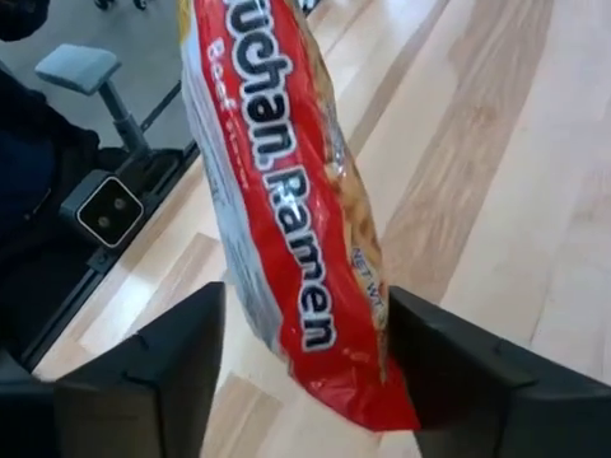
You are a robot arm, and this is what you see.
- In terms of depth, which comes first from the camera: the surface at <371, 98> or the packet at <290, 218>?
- the packet at <290, 218>
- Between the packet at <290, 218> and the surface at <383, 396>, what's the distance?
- 4.3 cm
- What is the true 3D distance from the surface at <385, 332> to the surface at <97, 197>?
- 27.0 cm
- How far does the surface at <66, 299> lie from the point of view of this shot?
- 30.8 cm
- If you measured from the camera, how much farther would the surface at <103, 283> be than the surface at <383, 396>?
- 21.9 cm
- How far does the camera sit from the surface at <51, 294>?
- 64.3 cm
